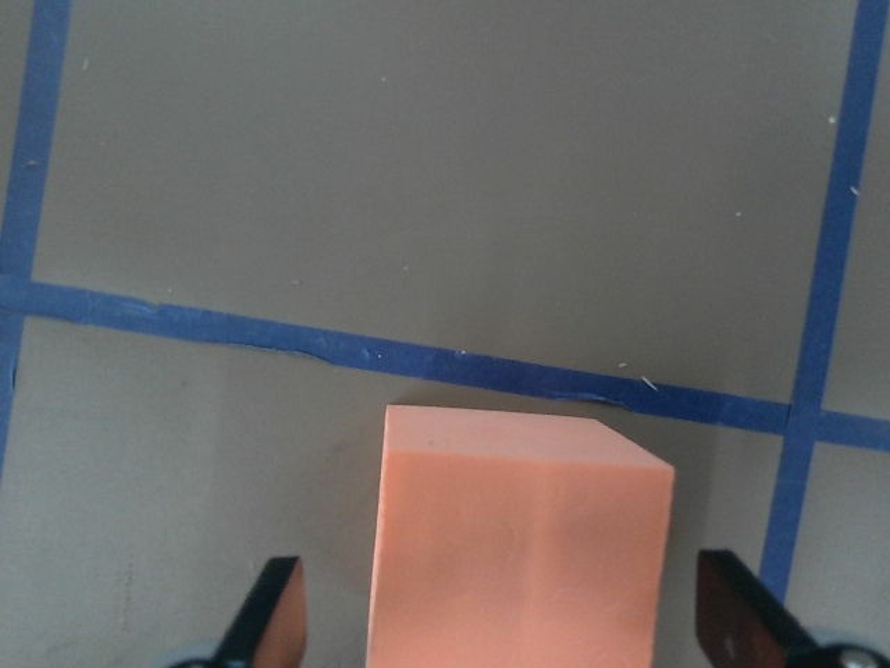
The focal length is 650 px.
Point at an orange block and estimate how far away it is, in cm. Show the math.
Pixel: (523, 522)
Edge pixels: (377, 535), (662, 556)
Apparent size = √((662 − 377)² + (556 − 535)²) = 286 px
Real size ≈ 5.9 cm
Distance = focal length × real size / apparent size = 650 × 5.9 / 286 = 13.4 cm
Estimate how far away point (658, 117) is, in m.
0.189
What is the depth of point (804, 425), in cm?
19.7
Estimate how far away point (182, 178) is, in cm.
18.2
